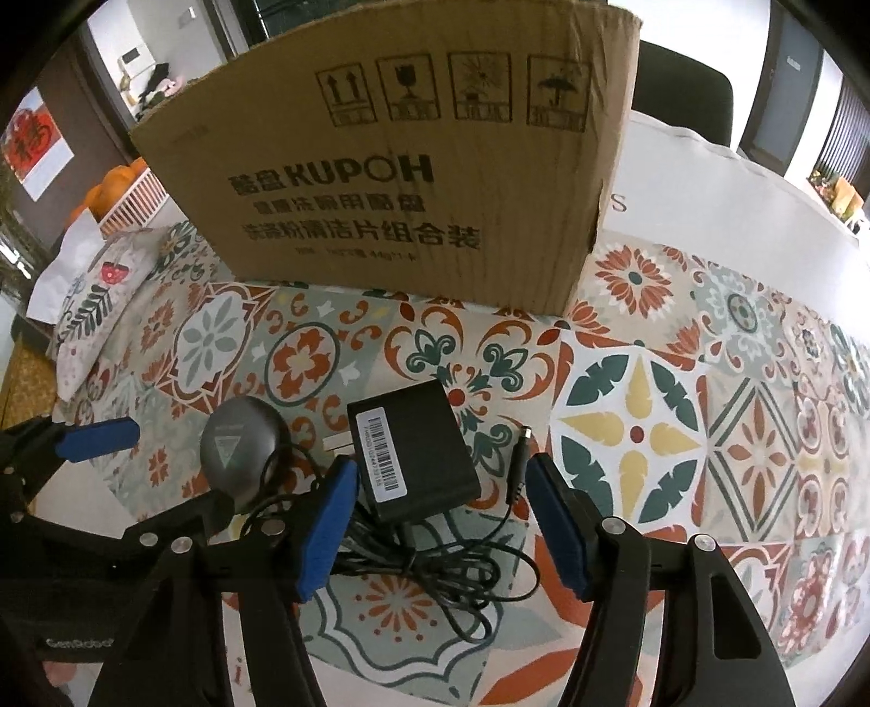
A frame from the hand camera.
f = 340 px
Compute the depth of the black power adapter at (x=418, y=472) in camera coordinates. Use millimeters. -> About 112 millimeters
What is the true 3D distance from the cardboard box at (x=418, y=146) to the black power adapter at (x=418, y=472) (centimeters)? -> About 11.1 centimeters
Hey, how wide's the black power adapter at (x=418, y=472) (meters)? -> About 0.039 meters
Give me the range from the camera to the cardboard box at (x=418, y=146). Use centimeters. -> About 9.3 centimeters
